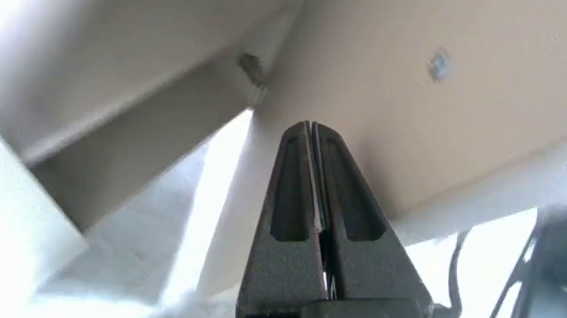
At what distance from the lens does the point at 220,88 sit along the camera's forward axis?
0.686 meters

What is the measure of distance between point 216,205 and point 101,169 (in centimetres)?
24.3

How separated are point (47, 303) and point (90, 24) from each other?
0.465 meters

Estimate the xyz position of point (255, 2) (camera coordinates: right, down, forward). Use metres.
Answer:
(-0.036, -0.199, 0.437)

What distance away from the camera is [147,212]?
671mm

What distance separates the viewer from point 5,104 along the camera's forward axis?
11.44 inches

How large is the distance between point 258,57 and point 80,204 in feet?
1.184

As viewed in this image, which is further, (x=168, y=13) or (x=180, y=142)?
(x=180, y=142)

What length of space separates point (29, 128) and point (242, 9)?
0.266 m

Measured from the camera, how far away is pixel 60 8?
0.340 metres

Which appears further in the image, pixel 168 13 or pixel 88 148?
pixel 88 148

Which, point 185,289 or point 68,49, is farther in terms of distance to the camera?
point 185,289

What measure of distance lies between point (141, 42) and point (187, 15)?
0.066m

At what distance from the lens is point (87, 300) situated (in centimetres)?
58.1

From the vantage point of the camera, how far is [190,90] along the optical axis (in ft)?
2.188

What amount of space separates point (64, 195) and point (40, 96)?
0.905ft

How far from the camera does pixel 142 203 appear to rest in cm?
67.4

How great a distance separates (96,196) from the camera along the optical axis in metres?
0.543

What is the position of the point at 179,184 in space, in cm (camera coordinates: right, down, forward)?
(-21.3, 5.1, 71.5)

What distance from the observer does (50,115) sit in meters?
0.302

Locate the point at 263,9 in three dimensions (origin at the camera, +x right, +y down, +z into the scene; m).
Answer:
(-0.026, -0.192, 0.440)
